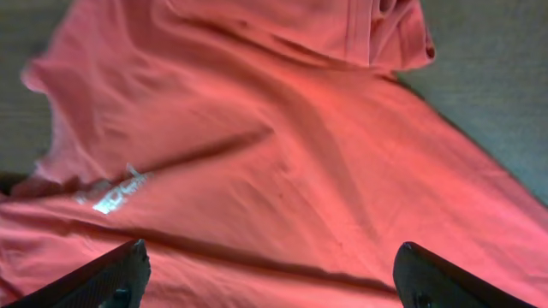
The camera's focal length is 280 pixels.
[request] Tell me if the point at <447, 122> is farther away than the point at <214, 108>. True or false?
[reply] False
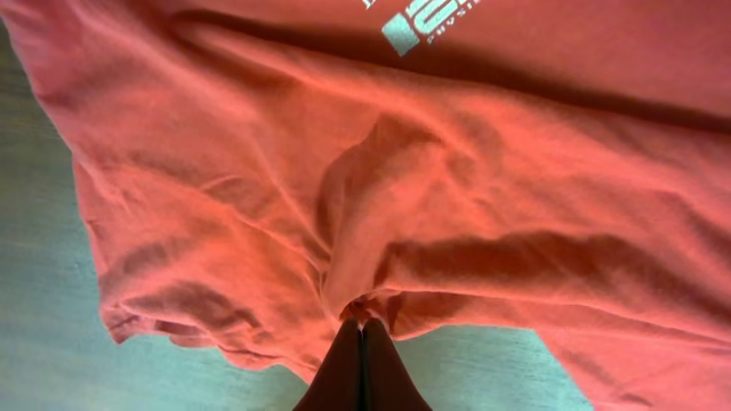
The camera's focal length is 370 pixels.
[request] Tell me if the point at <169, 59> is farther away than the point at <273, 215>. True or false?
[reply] False
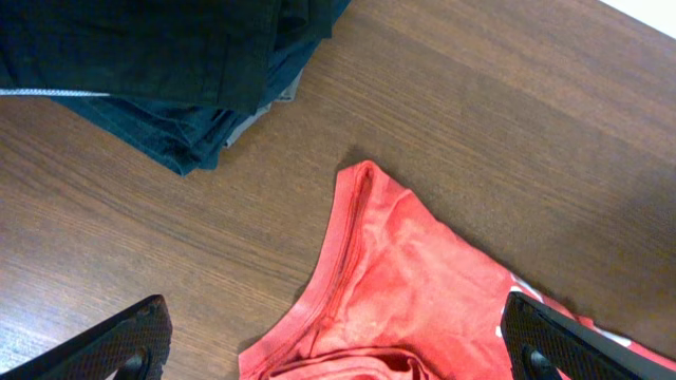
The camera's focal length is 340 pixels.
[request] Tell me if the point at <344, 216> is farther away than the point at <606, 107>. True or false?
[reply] False
